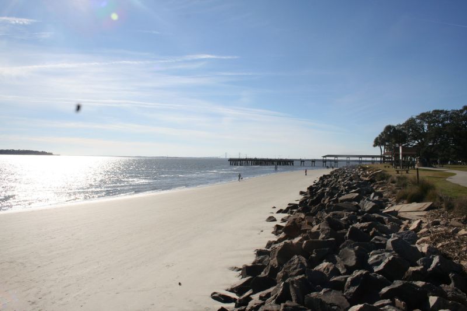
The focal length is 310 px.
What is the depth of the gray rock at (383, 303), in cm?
385.7
